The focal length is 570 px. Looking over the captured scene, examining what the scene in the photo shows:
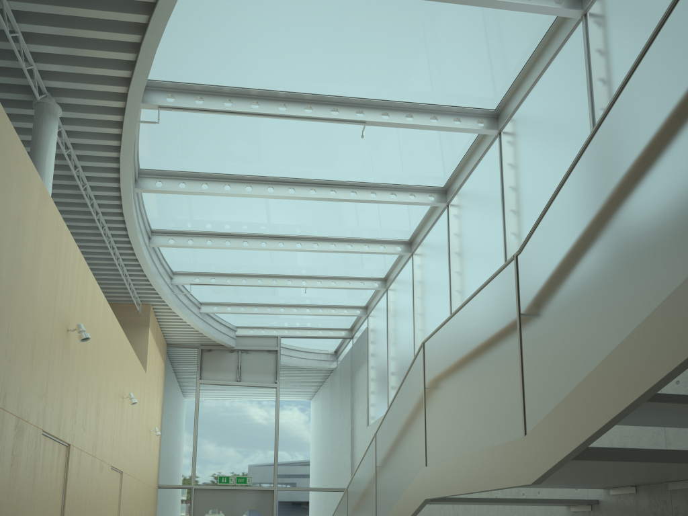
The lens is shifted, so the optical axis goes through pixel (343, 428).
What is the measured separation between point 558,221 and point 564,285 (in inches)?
13.0

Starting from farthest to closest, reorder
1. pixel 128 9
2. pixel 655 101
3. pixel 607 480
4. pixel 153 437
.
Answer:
1. pixel 153 437
2. pixel 128 9
3. pixel 607 480
4. pixel 655 101

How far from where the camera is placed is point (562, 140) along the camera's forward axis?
5.57m

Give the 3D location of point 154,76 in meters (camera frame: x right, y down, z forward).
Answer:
(-1.99, -3.70, 6.00)

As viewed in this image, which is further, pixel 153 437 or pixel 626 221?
pixel 153 437

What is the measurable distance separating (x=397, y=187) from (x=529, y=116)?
2.53 metres

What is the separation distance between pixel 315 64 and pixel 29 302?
12.5 feet

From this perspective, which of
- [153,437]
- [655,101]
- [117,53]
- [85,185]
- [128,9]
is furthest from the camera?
[153,437]

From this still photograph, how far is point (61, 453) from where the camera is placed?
586 cm

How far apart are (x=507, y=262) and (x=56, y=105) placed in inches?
192

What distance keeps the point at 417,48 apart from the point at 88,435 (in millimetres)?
5582

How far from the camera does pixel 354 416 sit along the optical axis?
47.5ft

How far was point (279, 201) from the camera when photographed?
864 centimetres

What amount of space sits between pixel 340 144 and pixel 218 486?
8.79 metres

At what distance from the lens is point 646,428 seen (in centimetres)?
424

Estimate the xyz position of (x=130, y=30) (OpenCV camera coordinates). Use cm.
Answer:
(-182, -339, 486)

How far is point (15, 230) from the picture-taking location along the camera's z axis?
4346mm

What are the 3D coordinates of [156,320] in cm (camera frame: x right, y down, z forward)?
(-402, -232, 1225)

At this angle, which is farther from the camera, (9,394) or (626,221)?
(9,394)

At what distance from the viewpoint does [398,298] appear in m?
11.0

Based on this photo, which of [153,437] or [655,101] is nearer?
[655,101]

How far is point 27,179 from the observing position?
457cm

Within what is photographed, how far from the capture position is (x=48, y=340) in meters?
5.21
